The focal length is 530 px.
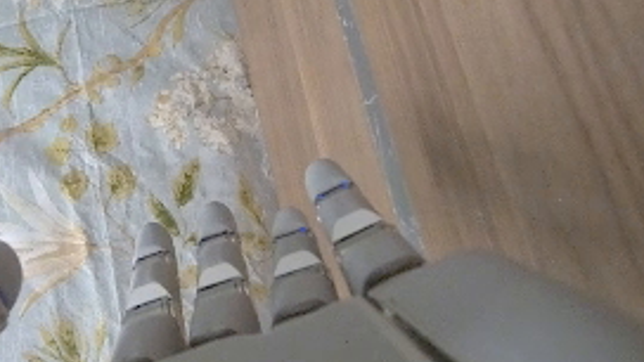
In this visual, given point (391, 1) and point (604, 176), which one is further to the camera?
point (391, 1)

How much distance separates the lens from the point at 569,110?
167 millimetres

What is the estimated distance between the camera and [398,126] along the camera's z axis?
0.259 metres

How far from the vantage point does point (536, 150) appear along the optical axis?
181mm

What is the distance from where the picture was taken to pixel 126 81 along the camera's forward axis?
51.5 centimetres

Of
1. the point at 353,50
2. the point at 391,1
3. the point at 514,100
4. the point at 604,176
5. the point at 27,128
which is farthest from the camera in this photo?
the point at 27,128

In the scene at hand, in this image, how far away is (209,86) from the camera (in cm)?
53.9

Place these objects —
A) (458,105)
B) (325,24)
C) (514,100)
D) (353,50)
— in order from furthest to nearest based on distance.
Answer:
1. (325,24)
2. (353,50)
3. (458,105)
4. (514,100)

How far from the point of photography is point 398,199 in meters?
0.272

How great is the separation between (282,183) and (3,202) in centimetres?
26.0

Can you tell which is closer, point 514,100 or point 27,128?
point 514,100

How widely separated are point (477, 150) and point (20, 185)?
40.1 centimetres

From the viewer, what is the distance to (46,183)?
0.449 m

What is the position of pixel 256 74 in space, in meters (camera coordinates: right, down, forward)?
(-0.065, -0.094, 0.520)

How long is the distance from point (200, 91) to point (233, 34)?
0.245 ft

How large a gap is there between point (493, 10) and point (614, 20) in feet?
0.140

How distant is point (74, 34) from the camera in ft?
1.711

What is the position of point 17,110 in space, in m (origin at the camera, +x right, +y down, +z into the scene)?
(-0.300, -0.069, 0.472)

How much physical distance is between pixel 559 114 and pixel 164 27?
1.517 ft

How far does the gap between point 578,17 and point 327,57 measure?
182 mm

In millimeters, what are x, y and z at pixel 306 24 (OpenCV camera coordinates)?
(-13, -91, 354)

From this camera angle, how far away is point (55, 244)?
42.9 cm
